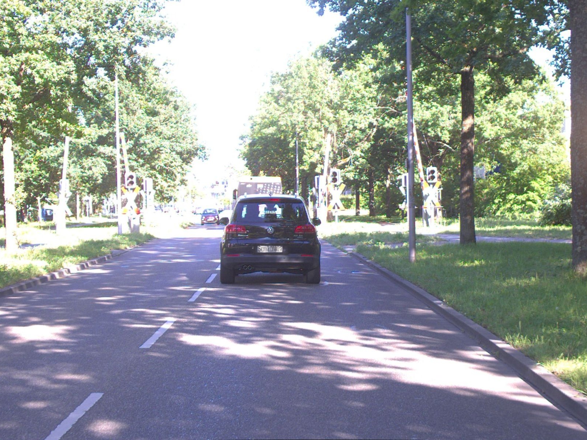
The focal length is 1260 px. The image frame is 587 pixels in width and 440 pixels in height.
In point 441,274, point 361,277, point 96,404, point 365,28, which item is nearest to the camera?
point 96,404

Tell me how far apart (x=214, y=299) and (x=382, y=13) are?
38.3 feet

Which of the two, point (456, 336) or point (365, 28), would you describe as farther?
point (365, 28)

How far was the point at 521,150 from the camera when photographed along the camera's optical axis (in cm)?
7957

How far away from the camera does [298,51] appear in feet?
245

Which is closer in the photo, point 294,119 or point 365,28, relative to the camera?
point 365,28

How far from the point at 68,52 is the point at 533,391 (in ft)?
90.4

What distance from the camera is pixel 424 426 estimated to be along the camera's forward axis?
8612 millimetres

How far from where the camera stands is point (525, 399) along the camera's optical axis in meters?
9.81

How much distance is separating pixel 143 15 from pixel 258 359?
80.0ft

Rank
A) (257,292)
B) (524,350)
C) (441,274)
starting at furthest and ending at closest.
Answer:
1. (441,274)
2. (257,292)
3. (524,350)

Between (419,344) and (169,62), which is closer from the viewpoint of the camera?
(419,344)

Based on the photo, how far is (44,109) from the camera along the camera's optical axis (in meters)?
36.4

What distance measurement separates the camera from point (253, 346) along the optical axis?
13.4 metres

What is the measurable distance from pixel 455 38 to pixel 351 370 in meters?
18.9

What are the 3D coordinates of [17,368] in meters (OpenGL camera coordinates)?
(-2.59, -1.39, -11.85)

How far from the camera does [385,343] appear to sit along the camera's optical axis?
13454mm

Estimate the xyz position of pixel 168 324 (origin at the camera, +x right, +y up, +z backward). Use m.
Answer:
(-1.53, -1.28, -15.53)

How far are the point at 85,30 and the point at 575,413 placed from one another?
27.4m

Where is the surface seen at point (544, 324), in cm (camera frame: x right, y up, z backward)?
(271, -112, -1354)

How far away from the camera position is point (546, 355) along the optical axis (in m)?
11.2

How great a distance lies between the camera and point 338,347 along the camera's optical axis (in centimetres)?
1308

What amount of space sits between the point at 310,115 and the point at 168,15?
35593mm
